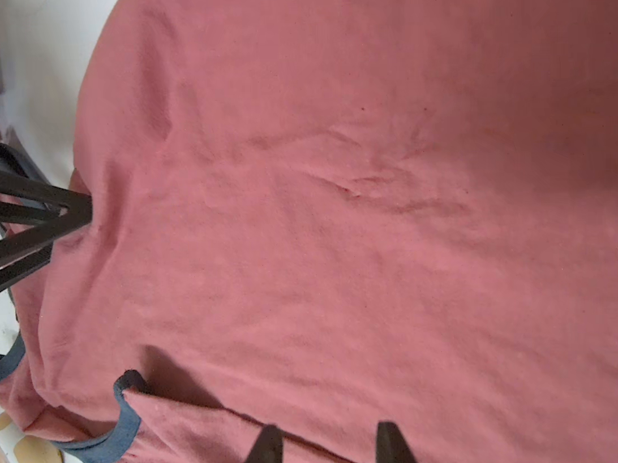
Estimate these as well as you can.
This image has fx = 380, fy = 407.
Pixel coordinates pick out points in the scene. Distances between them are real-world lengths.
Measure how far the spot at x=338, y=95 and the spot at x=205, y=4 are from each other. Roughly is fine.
9 centimeters
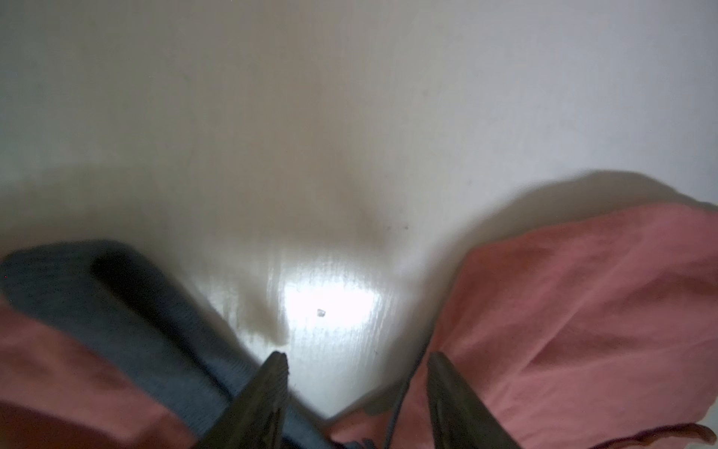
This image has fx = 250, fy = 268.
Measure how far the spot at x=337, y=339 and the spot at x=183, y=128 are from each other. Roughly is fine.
9 centimeters
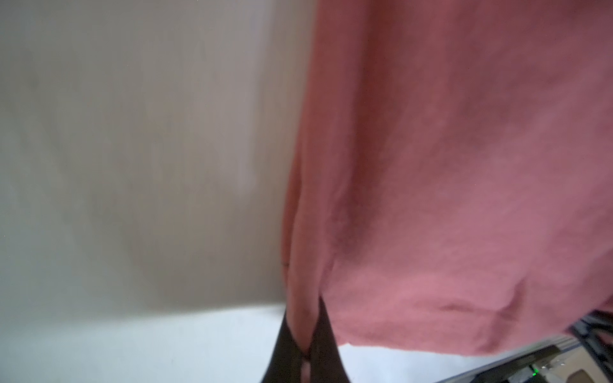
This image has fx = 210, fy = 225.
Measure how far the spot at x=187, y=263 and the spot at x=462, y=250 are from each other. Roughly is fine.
11 centimeters
